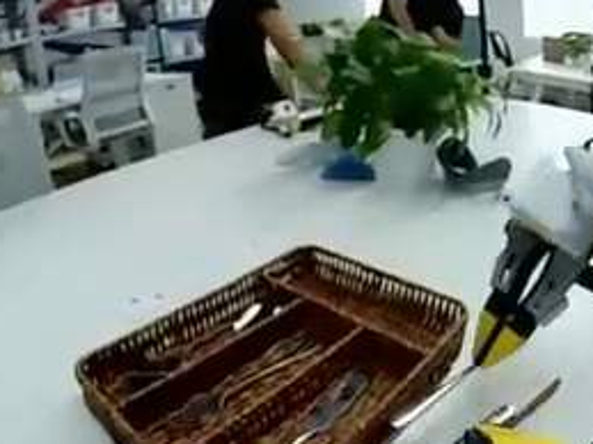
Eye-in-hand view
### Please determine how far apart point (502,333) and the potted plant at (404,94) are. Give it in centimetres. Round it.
Roughly 55 cm.

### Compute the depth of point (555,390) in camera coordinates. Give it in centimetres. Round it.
Roughly 44 cm.

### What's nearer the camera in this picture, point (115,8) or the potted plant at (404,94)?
The potted plant at (404,94).

